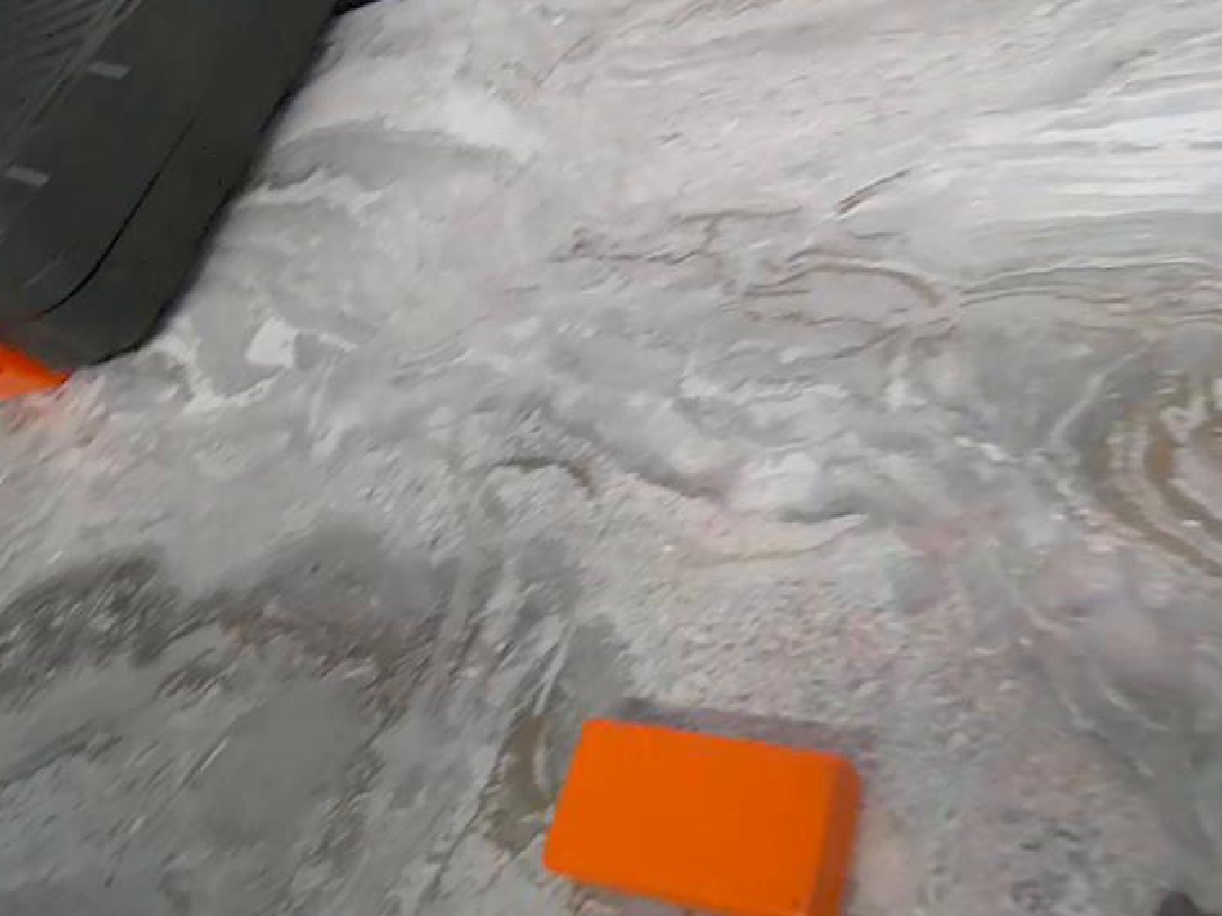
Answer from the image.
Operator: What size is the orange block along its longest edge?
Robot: 0.062 meters
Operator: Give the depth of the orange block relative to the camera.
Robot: 0.211 meters
